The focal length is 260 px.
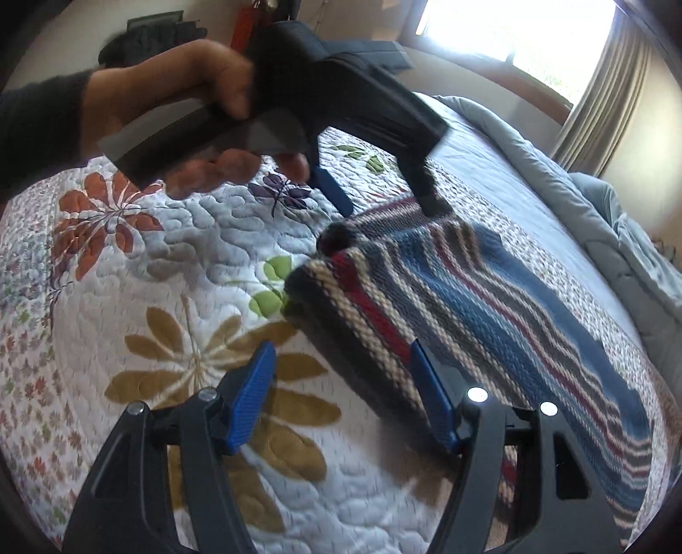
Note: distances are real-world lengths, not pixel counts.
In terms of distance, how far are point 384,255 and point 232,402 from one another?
0.462ft

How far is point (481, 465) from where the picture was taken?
0.046 m

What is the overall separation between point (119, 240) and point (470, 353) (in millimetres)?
280

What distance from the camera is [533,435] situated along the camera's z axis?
5.7cm

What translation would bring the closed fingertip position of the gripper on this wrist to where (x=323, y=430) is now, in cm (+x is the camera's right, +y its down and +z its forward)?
(-1.2, 4.6, -0.2)

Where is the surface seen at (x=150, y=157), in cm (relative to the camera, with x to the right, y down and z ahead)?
(-9.3, -6.0, 9.0)

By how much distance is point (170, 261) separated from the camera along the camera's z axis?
0.533 ft

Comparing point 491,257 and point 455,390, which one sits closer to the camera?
point 455,390

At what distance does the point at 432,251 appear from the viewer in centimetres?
20.9

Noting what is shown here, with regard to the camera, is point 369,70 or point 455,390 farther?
point 369,70

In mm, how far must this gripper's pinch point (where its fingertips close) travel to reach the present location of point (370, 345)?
25

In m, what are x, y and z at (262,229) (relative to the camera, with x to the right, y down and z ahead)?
(-0.068, -0.043, 0.211)

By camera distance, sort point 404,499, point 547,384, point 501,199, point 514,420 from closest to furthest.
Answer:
point 514,420 → point 404,499 → point 547,384 → point 501,199

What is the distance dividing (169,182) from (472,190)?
0.517m

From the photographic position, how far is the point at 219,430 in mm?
62

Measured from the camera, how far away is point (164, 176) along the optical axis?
10.5 cm

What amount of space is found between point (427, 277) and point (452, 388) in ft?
0.398

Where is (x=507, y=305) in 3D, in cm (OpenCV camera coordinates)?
(14.5, 2.2, 19.6)

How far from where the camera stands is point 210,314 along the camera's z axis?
150 millimetres

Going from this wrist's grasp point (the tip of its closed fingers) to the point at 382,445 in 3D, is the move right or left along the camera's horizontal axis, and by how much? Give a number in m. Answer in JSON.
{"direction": "right", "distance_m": 0.022}

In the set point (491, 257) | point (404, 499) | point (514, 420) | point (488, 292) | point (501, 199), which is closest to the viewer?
point (514, 420)

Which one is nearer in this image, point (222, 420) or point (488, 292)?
point (222, 420)

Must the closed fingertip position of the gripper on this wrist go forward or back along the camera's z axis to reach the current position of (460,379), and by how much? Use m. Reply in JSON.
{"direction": "back", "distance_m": 0.044}

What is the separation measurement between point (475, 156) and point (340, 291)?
75.4 cm

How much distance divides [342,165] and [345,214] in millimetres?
122

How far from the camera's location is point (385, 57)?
0.126 meters

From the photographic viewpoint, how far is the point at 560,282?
330 millimetres
